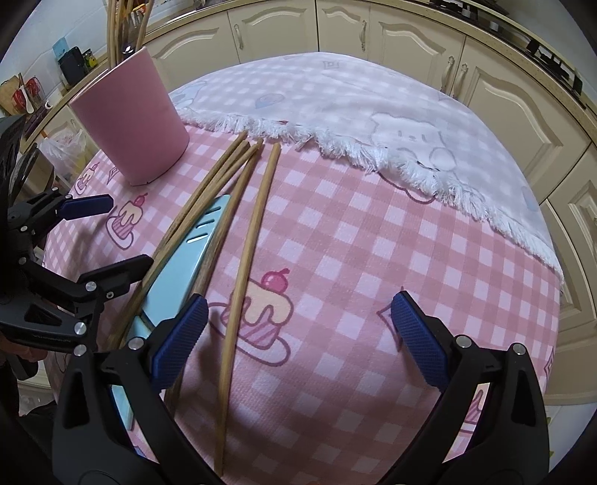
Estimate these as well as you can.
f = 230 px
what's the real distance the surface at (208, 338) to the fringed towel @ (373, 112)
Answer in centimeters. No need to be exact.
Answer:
22cm
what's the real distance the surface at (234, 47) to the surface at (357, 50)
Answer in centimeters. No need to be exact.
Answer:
56cm
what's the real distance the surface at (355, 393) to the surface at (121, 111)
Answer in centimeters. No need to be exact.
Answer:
24cm
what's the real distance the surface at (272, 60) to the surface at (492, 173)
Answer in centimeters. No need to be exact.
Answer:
31cm
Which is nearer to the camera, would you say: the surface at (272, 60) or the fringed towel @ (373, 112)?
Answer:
the fringed towel @ (373, 112)
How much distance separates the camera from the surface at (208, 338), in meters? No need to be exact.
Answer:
0.11m
